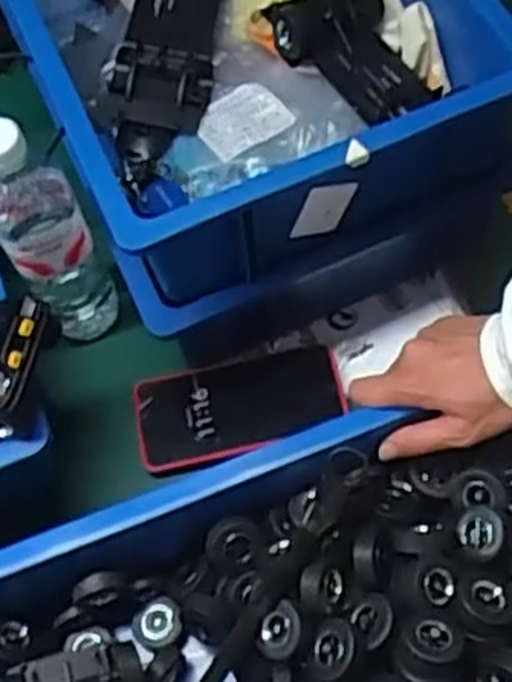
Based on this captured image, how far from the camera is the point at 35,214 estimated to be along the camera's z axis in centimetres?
68.5

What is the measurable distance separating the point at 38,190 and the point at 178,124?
119 mm

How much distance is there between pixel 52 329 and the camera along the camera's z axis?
2.139 feet

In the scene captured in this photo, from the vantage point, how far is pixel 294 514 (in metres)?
0.617

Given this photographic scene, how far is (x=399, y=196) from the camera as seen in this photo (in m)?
0.653

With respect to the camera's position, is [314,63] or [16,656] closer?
[16,656]

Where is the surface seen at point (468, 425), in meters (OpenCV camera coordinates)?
(0.137, 0.055, 0.580)

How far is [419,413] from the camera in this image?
23.38 inches

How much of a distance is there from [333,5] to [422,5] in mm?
76

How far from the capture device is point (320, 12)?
2.341ft

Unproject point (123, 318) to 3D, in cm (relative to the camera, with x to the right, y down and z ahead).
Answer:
(-11.3, -1.9, 78.4)

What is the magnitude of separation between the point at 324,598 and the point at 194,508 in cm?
10.2

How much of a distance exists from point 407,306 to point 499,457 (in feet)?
0.600

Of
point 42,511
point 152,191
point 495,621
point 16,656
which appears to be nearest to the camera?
point 495,621

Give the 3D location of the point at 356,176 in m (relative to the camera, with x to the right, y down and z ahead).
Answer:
(0.068, -0.110, 0.607)

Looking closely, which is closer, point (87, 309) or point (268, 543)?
point (268, 543)

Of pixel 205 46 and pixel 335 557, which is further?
pixel 205 46

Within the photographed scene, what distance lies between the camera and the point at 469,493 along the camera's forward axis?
600 mm

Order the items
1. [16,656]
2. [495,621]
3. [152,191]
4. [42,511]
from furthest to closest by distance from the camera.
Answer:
[42,511], [152,191], [16,656], [495,621]

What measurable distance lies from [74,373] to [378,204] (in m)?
0.288

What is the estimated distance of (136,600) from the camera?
64.6 centimetres

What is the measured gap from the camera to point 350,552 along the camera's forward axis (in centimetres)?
59.6

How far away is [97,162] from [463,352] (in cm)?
26.8
